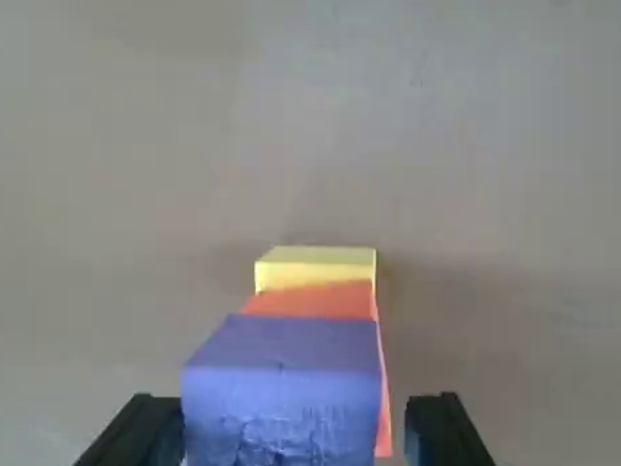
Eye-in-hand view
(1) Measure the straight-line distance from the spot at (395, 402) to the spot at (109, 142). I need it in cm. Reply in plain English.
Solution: Approximately 24.6 cm.
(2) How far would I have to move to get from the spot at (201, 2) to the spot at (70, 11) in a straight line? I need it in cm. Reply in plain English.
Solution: Roughly 8.4 cm.
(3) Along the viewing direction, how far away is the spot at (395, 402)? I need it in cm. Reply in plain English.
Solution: The depth is 32.8 cm.
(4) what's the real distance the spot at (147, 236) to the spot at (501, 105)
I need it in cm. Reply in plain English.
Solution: I'd say 23.2 cm.
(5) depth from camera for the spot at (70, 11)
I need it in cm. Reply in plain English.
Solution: 32.5 cm.
